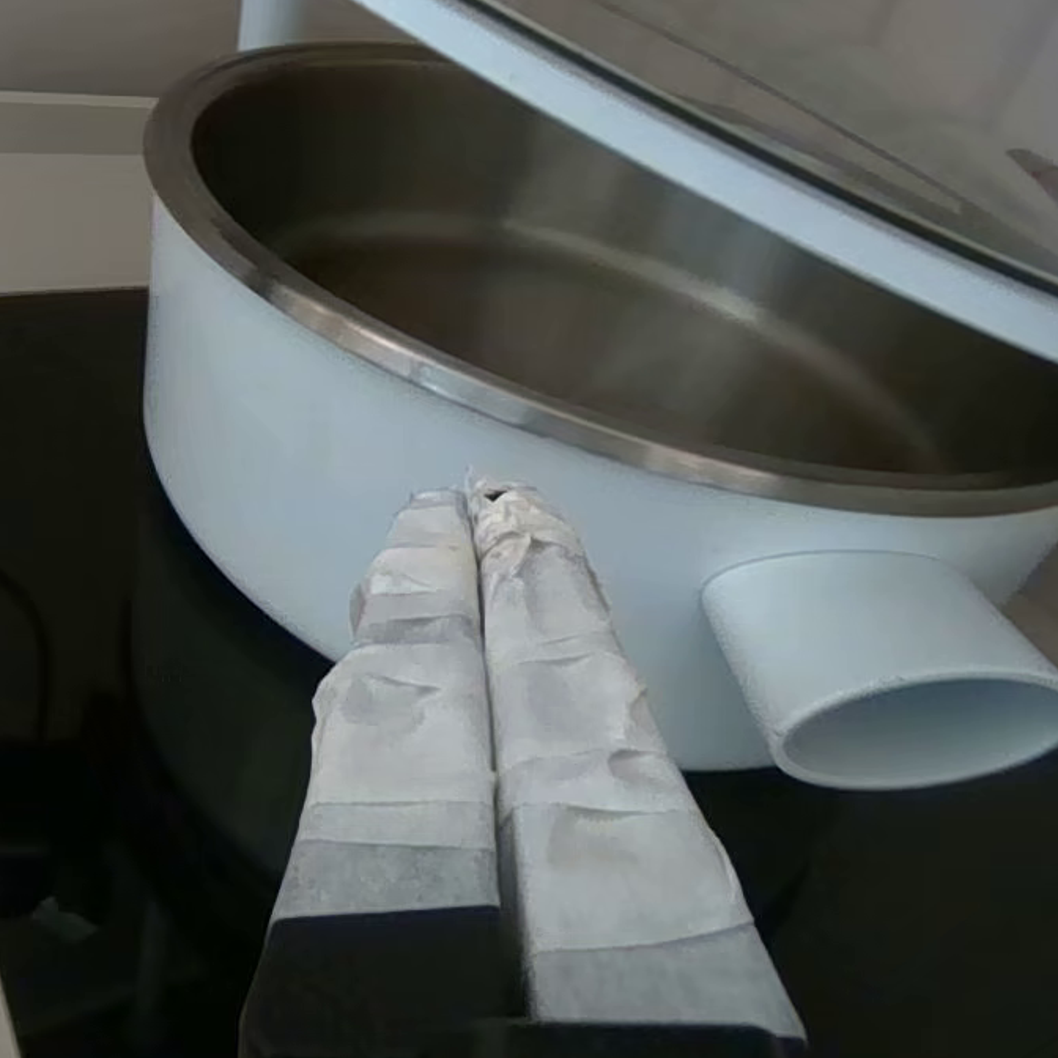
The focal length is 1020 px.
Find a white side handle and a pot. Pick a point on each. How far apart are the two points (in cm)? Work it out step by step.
White side handle: at (844, 666), depth ≈ 20.8 cm
Pot: at (458, 299), depth ≈ 46.1 cm
Gap across the image ≈ 15.6 cm
Depth gap = 46.1 - 20.8 = 25.3 cm
Total distance = sqrt(gap across the image^2 + depth gap^2) = sqrt(15.6^2 + 25.3^2) = 29.7 cm
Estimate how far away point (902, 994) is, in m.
0.253
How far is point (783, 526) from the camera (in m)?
0.228
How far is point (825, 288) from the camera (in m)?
0.427
